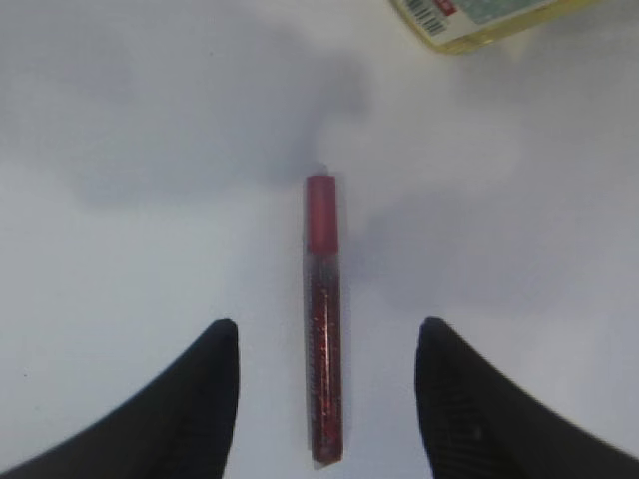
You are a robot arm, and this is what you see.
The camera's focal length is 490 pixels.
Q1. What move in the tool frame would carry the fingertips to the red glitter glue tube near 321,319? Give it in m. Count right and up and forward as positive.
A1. (-0.002, -0.037, 0.074)

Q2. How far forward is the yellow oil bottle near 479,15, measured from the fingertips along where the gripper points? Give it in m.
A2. 0.092

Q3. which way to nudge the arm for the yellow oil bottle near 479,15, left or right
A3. right

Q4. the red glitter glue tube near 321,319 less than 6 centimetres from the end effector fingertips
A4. nope

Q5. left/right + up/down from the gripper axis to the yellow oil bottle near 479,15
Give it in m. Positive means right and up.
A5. (0.054, 0.079)

